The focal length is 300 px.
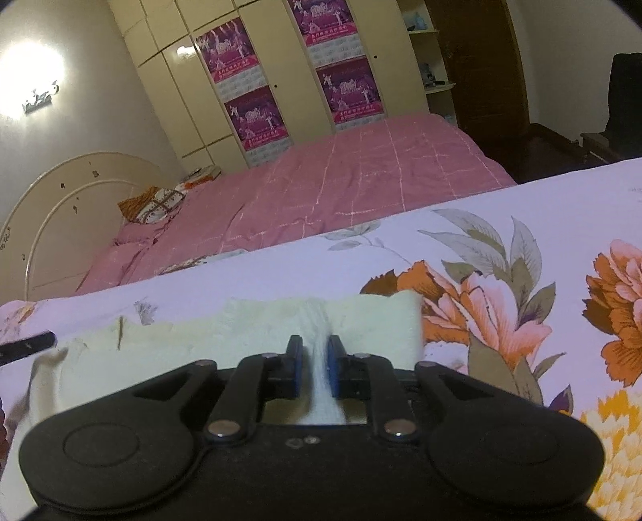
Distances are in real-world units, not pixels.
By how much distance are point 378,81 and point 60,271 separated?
7.600 ft

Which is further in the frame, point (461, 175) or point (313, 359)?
point (461, 175)

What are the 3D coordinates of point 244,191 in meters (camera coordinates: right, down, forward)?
(-0.358, -0.410, 1.436)

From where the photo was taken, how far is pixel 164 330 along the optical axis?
20.5 cm

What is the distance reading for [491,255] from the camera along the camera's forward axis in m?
0.174

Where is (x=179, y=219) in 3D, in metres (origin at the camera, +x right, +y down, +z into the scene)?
(-0.727, -0.286, 1.465)

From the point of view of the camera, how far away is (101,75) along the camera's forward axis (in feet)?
4.487

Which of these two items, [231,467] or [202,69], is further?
[202,69]

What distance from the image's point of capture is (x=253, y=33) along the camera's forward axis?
62.45 inches

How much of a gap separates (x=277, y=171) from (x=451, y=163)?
805mm

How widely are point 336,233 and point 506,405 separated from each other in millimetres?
213

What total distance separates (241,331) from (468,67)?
293.6 cm

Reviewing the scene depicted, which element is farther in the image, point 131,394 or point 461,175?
point 461,175

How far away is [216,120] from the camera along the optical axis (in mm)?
2041

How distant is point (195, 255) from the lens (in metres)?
1.045

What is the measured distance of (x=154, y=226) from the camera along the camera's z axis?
1.506 meters

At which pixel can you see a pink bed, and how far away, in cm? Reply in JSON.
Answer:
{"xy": [341, 192], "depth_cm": 94.5}

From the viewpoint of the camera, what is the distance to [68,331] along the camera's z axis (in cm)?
29.7
